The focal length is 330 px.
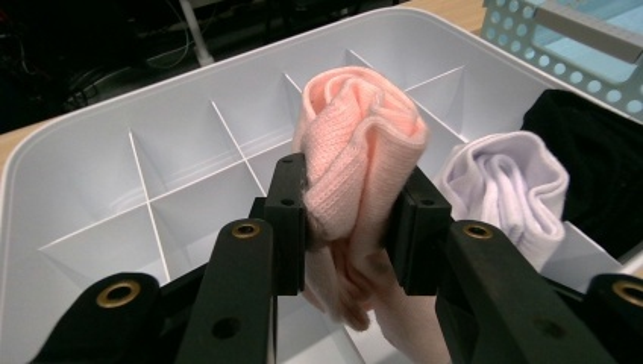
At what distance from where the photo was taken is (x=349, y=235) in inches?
3.75

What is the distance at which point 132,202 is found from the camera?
0.26m

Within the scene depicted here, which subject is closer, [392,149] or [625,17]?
[392,149]

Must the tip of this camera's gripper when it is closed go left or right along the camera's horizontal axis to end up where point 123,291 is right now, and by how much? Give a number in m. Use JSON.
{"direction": "left", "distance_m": 0.046}

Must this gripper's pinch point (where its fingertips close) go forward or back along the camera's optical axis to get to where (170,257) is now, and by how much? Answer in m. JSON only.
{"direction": "forward", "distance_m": 0.065}

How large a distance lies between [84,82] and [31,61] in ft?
0.61

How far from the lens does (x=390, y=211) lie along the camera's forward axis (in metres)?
0.09

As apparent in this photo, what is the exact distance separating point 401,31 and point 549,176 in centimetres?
18.7

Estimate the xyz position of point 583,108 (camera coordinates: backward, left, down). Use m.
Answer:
(-0.182, -0.146, -0.041)

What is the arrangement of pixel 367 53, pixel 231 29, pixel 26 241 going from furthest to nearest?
pixel 231 29, pixel 367 53, pixel 26 241

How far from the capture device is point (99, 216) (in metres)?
0.25

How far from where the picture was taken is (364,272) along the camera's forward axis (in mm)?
100

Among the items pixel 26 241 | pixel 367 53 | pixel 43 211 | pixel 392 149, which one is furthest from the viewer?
pixel 367 53

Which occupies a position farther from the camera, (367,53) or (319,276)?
(367,53)

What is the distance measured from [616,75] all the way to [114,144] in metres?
0.38

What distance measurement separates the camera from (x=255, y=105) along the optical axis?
0.27m

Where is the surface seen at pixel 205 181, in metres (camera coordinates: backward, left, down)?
(-0.201, 0.071, -0.001)

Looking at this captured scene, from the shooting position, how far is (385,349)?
181 millimetres

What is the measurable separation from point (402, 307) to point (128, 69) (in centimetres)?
182.6

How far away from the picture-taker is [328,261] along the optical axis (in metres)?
0.09

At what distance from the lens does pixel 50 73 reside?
1393 mm

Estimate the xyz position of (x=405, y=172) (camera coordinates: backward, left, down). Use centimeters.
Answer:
(-8.5, -2.2, -0.3)

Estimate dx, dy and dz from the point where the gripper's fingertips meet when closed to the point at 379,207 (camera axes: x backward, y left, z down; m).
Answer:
(0.025, -0.006, -0.001)

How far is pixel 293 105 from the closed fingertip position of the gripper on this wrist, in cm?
17.9

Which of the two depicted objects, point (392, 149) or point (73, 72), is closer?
point (392, 149)

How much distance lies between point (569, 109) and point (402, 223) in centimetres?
15.1

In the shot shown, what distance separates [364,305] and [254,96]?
0.671 ft
